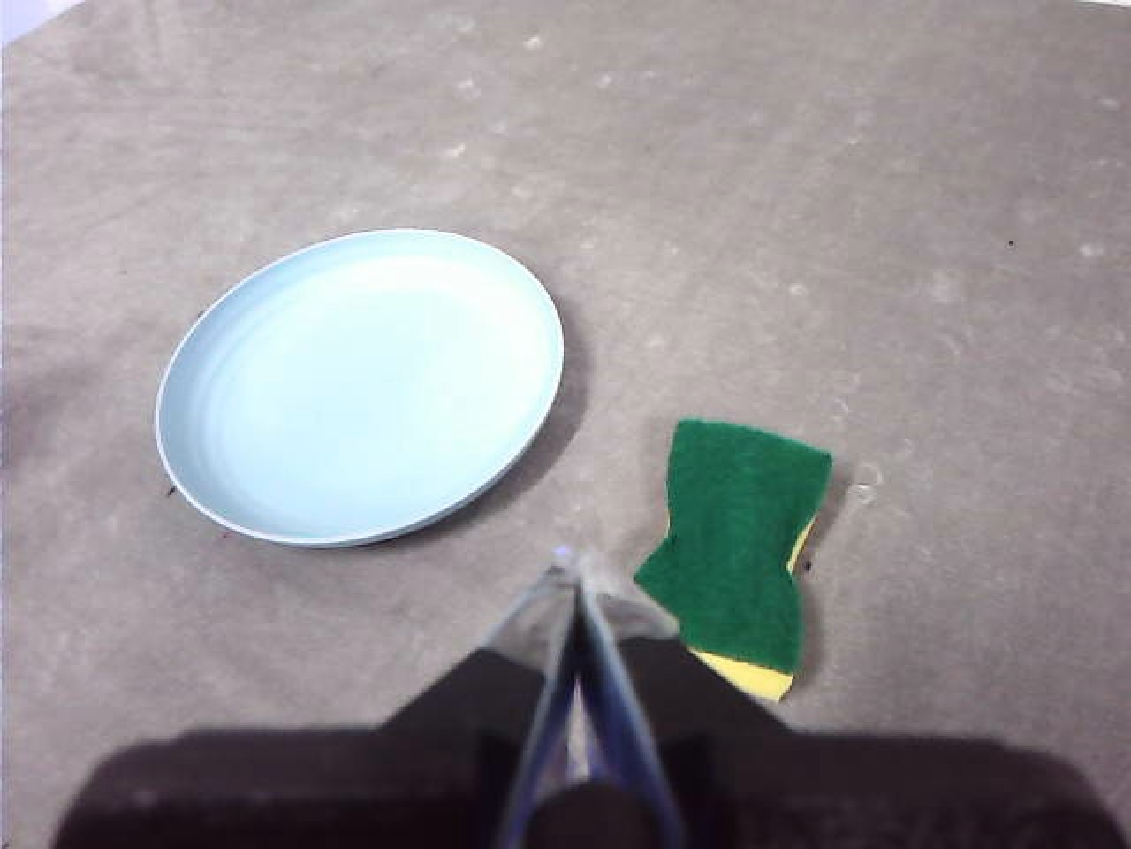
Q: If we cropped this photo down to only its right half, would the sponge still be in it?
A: yes
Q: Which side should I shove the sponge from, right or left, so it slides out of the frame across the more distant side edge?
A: right
